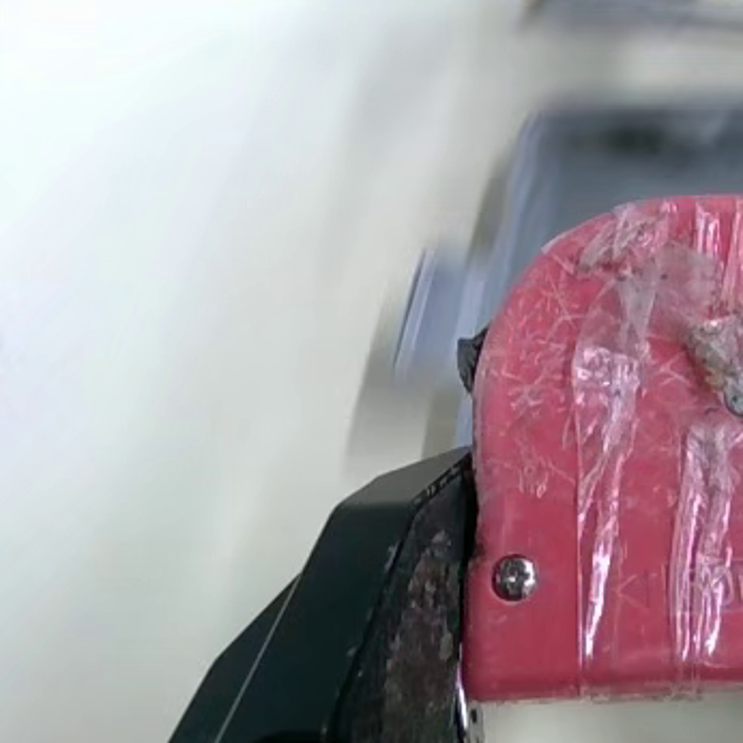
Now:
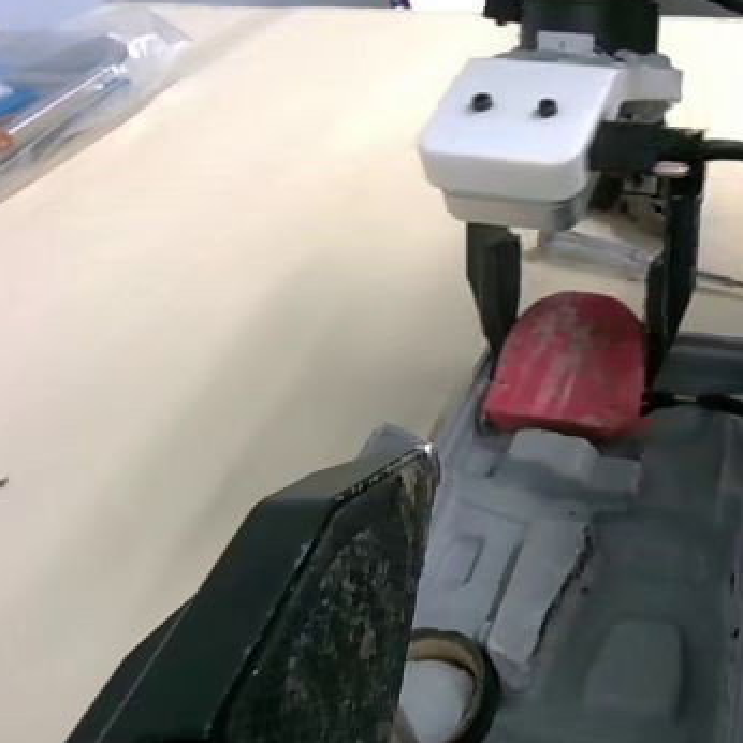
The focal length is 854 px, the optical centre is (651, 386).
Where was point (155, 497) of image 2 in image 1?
[185, 369]
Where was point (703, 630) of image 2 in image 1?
out of view
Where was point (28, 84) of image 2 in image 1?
out of view
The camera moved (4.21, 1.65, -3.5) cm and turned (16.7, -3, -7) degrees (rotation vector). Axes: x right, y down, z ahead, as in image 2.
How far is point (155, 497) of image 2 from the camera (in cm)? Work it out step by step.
In image 1: (185, 369)
Lens distortion: small
Without the rotation = (185, 369) rotated by (-16.7, 3, 7) degrees = (220, 565)
Parallax in y = 565 − 497 = 68 px
Pixels from centre = 565 − 386 = 179 px
Depth = (focal length × move down − pixels from centre × move ahead) / parallax = (854 × 1.65 − 179 × (-3.5)) / 68 = (1409.1 − (-626.5)) / 68 = 2035.6 / 68 = 29.9 cm
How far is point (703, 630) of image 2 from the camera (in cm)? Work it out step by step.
In image 1: out of view, so can't triangulate
Depth ≈ 24.1 cm
